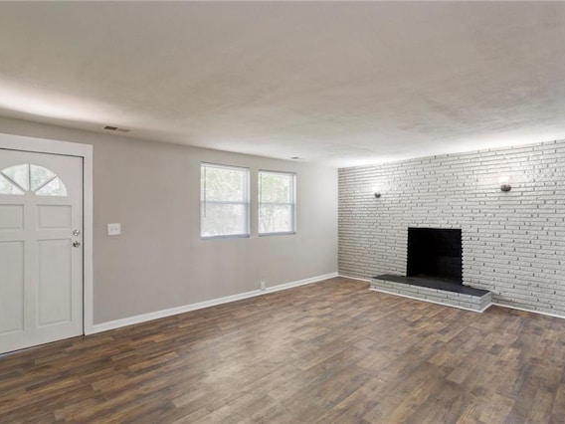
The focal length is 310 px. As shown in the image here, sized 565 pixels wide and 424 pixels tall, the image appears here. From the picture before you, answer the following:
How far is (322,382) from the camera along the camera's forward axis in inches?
104

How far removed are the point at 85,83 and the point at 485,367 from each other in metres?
4.22

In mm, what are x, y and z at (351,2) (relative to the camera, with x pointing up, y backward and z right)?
(973, -1438, 318)

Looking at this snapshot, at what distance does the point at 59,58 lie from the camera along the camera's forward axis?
188cm

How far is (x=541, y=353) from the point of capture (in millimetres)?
3271

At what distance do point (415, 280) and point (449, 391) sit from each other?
125 inches

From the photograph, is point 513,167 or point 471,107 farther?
point 513,167

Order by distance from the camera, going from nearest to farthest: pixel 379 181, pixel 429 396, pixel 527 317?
pixel 429 396
pixel 527 317
pixel 379 181

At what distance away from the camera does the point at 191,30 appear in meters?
1.62

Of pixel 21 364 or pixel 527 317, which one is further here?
pixel 527 317

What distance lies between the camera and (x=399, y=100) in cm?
275

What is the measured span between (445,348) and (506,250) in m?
2.40

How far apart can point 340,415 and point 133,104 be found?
305 centimetres

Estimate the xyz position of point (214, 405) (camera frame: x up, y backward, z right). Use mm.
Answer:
(-1455, -2284, -517)

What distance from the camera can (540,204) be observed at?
4546mm

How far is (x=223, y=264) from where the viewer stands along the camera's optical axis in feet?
16.1

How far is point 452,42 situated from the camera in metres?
1.82

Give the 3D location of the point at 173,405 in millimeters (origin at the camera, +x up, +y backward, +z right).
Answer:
(-1454, -2269, -822)

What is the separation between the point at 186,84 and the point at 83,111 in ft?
4.41

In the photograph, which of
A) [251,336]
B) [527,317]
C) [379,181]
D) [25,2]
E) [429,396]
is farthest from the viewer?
[379,181]

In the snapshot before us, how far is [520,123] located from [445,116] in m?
1.02

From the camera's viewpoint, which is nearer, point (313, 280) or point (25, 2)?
point (25, 2)

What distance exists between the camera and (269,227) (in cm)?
565
